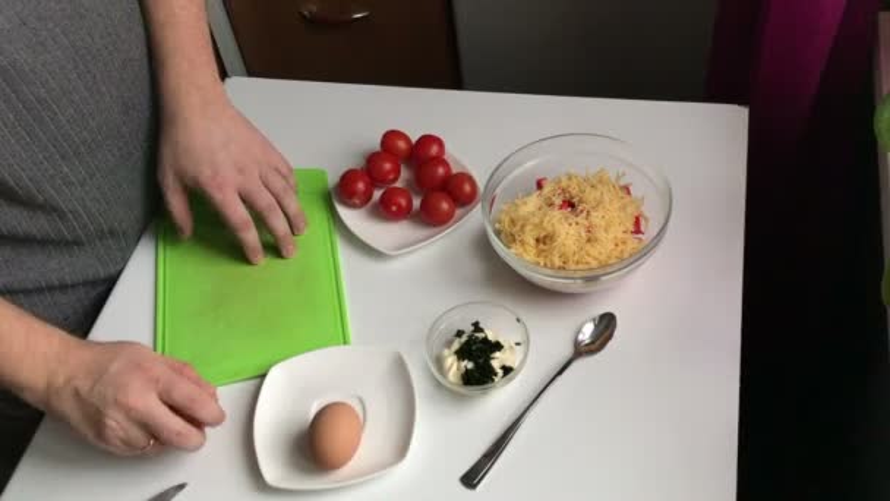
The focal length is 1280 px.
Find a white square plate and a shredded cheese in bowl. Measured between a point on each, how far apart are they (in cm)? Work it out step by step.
White square plate: at (321, 388), depth: about 107.6 cm
Shredded cheese in bowl: at (574, 221), depth: about 111.5 cm
Offset across the image: about 25.9 cm
Depth offset = 111.5 - 107.6 = 3.9 cm
Total distance = sqrt(offset across the image^2 + depth offset^2) = sqrt(25.9^2 + 3.9^2) = 26.2 cm
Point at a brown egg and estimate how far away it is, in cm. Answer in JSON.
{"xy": [334, 435], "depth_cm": 101.5}
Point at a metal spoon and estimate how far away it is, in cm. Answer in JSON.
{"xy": [583, 347], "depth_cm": 107.7}
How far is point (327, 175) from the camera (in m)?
1.242
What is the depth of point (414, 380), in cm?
107.6
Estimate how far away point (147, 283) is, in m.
1.169
